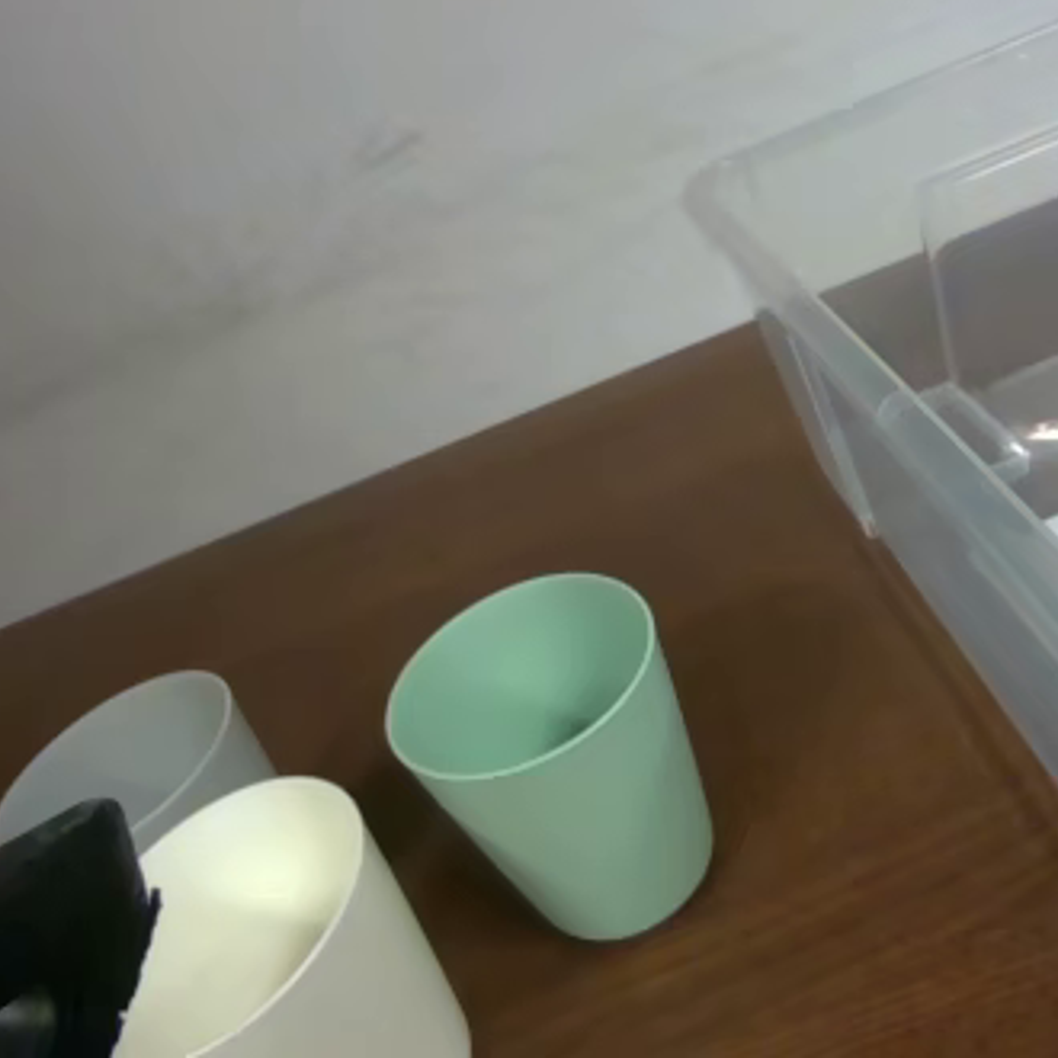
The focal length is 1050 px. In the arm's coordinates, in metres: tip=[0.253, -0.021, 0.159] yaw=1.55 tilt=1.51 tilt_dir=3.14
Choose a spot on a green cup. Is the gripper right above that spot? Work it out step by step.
Green cup: pixel (578, 815)
Going straight down, the gripper lands: below the picture
Error right in the picture ≈ -0.057 m
Error up in the picture ≈ 0.117 m
Picture right, in the arm's axes = (cos(yaw), sin(yaw)) = (cos(1.55), sin(1.55)) = (0.021, 1.000)
Picture up, in the arm's axes = (-sin(yaw), cos(yaw)) = (-1.000, 0.021)
Move = error right * picture right + error up * picture up = -0.057 * (0.021, 1.000) + 0.117 * (-1.000, 0.021) = (-0.118, -0.055) m
Target = tip + move = (0.253, -0.021) + (-0.118, -0.055) = (0.135, -0.076) m
Length of the move = sqrt((-0.118)^2 + (-0.055)^2) = 0.130 m
Lined up (within 0.02 m)? 0.130 >= 0.02, so no
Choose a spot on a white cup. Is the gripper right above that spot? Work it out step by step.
White cup: pixel (251, 950)
Going straight down, the gripper lands: below the picture
Error right in the picture ≈ -0.160 m
Error up in the picture ≈ 0.117 m
Picture right, in the arm's axes = (cos(yaw), sin(yaw)) = (cos(1.55), sin(1.55)) = (0.021, 1.000)
Picture up, in the arm's axes = (-sin(yaw), cos(yaw)) = (-1.000, 0.021)
Move = error right * picture right + error up * picture up = -0.160 * (0.021, 1.000) + 0.117 * (-1.000, 0.021) = (-0.120, -0.158) m
Target = tip + move = (0.253, -0.021) + (-0.120, -0.158) = (0.133, -0.179) m
Length of the move = sqrt((-0.120)^2 + (-0.158)^2) = 0.198 m
Lined up (within 0.02 m)? 0.198 >= 0.02, so no
